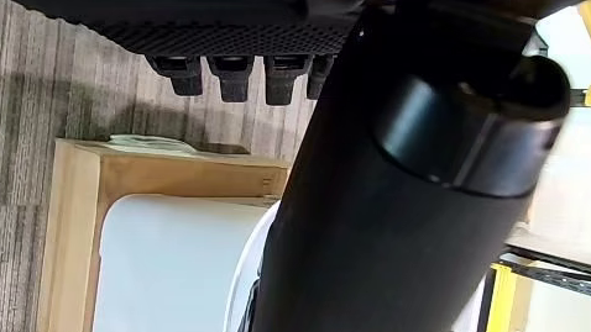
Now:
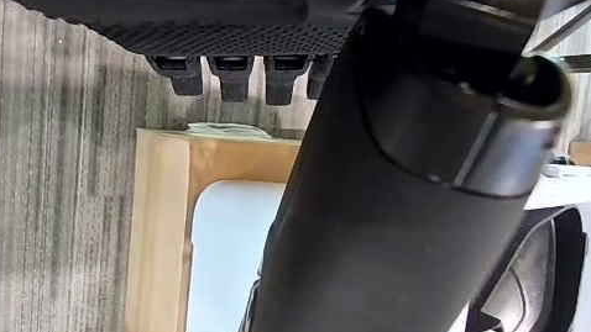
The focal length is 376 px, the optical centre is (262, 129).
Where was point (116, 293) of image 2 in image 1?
[28, 303]
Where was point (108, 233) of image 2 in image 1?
[20, 243]
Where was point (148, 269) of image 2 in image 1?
[58, 279]
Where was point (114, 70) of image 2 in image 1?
[33, 79]
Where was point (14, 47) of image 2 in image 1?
out of view
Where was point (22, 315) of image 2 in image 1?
out of view
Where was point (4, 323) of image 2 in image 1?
out of view
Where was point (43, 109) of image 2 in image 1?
out of view
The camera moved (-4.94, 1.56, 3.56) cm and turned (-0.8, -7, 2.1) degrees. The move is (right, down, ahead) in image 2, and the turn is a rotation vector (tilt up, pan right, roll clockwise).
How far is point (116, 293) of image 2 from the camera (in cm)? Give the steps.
Match in image 1: (28, 303)
Lens distortion: small
Corrected for the turn = (28, 303) rotated by (0.8, 7, -2.1) degrees = (94, 293)
Disparity in x = 94 − 116 = -22 px
Pixels from centre = 94 − 262 = -168 px
Depth = (focal length × move right − pixels from centre × move ahead) / disparity = (376 × (-4.94) − (-168) × 3.56) / (-22) = (-1857.44 − (-598.08)) / (-22) = -1259.36 / (-22) = 57.2 cm
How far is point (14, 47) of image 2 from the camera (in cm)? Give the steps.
Match in image 1: out of view, so can't triangulate
Depth by eye ≈ 49.1 cm
